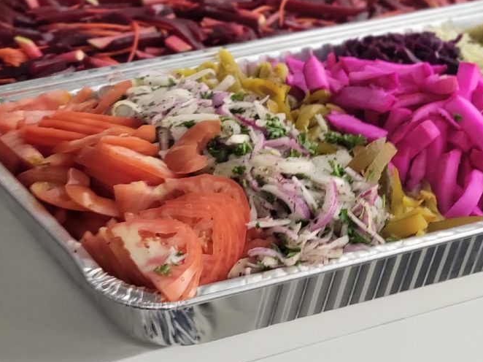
**Find the real distance, not the image one, between the point at (457, 190) and the tomato slice wedge near (150, 255).**
23.8 centimetres

**Distance, the point at (180, 39) to the point at (369, 163)?**
31.6 centimetres

**Does the point at (226, 33) or the tomato slice wedge near (150, 255) sit farther from the camera?**
the point at (226, 33)

**How do the point at (457, 190) and the point at (180, 39) compare, which is closer to the camera?**
the point at (457, 190)

